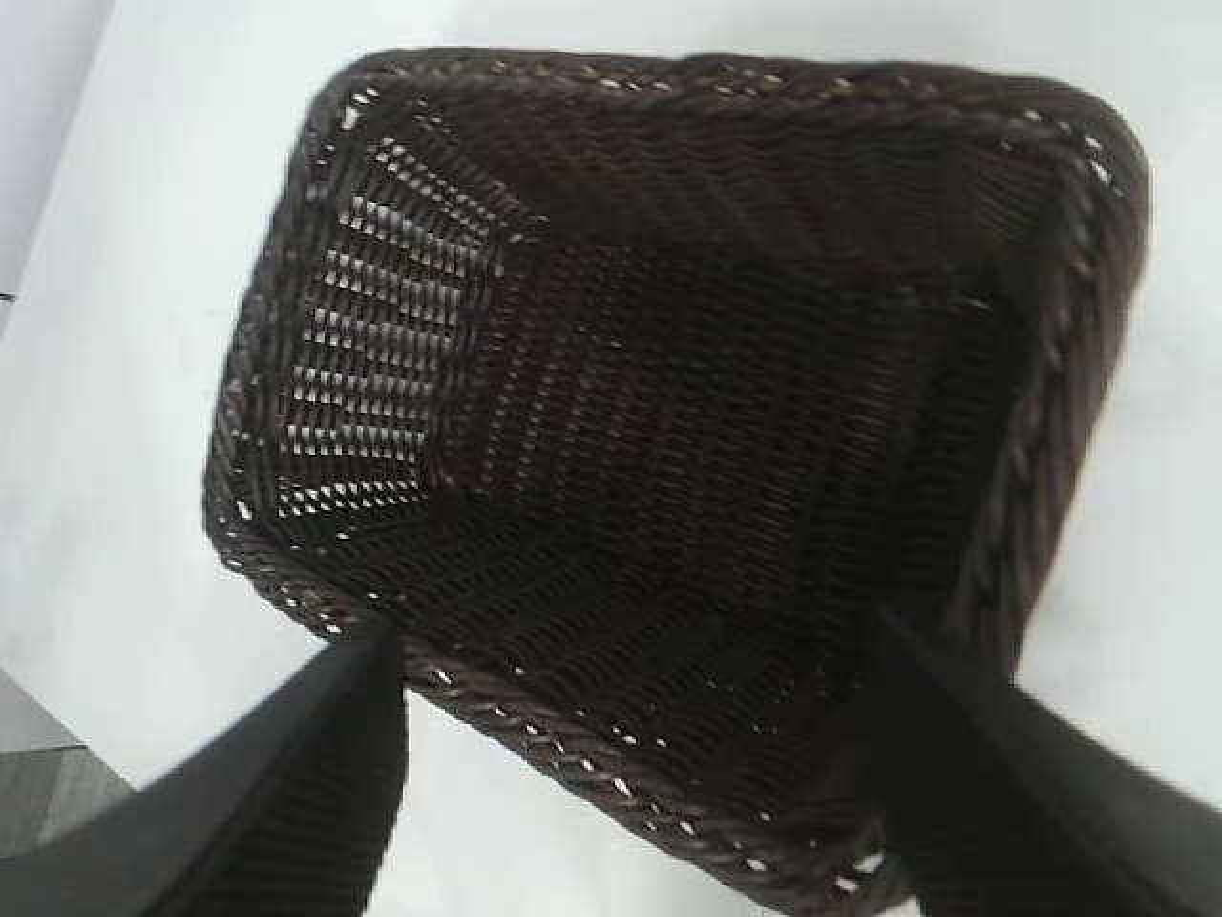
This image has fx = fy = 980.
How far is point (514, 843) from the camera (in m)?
0.36
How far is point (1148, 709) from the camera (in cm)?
26.4
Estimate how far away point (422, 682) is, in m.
0.28
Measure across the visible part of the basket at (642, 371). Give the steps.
True span ≈ 18.9 cm
Edges: (536, 767), (769, 60)
Span in pixels = √((769 - 536)² + (767 - 60)²) = 744 px
